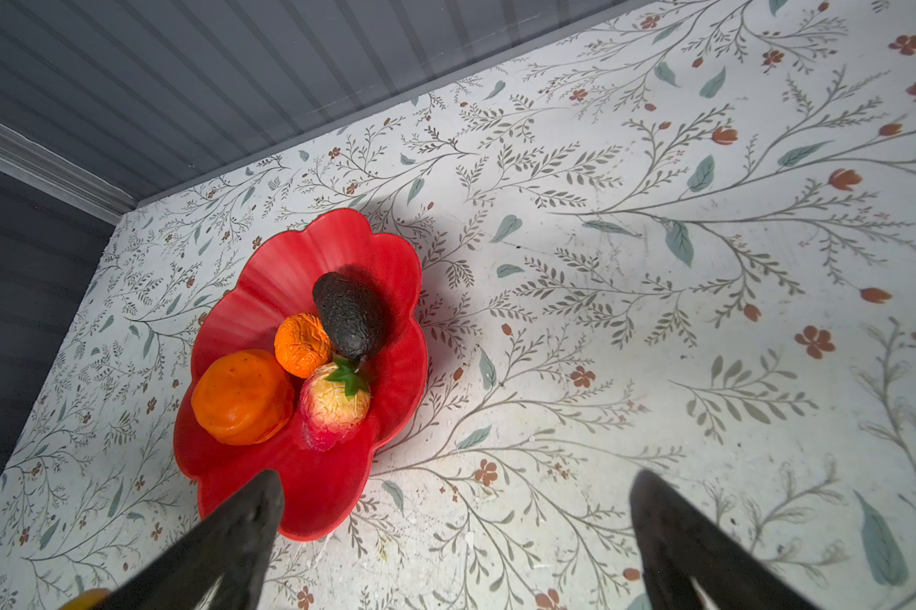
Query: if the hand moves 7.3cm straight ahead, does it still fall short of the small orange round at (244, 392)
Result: yes
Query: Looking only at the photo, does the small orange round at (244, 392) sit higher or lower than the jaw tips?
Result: higher
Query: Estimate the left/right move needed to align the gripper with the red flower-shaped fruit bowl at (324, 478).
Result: 9.8cm left
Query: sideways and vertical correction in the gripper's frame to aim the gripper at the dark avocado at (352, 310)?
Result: 8.1cm left, 5.1cm down
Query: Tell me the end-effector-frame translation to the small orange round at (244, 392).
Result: 16.6cm left, 10.6cm down, 15.4cm forward
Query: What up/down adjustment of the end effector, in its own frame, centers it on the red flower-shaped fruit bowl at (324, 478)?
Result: 15.2cm down
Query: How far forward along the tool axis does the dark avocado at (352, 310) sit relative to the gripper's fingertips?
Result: around 18.1cm
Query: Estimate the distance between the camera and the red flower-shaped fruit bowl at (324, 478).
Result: around 26.6cm
